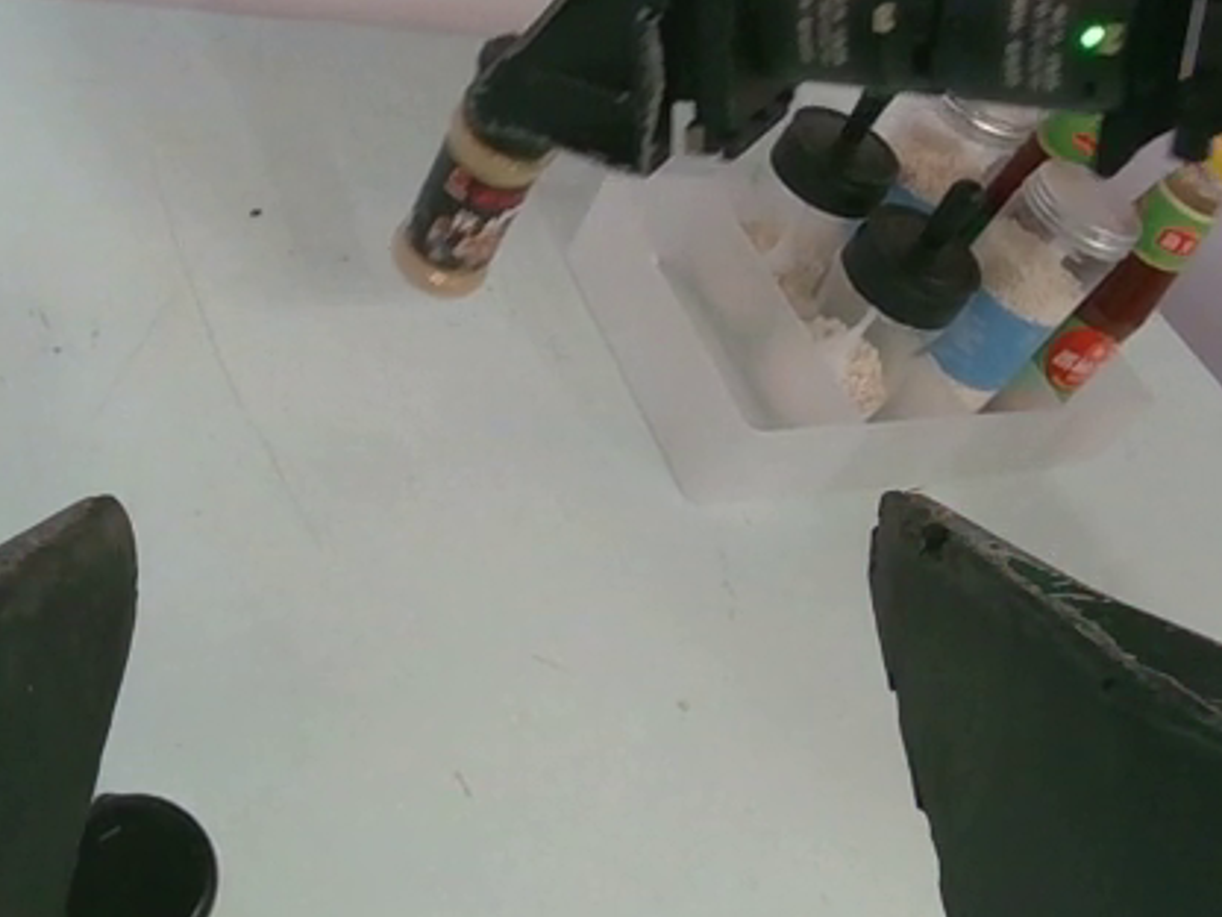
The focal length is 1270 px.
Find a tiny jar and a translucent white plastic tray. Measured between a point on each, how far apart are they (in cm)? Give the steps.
Tiny jar: at (1064, 227), depth ≈ 58.7 cm
Translucent white plastic tray: at (677, 324), depth ≈ 60.3 cm
Difference across the image ≈ 18.5 cm
Depth difference = 60.3 − 58.7 = 1.6 cm
Straight-line distance = √(difference across the image² + depth difference²) = √(18.5² + 1.6²) = 18.6 cm
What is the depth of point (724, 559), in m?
0.575
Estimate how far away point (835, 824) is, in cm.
50.1
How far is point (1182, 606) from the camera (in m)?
0.672
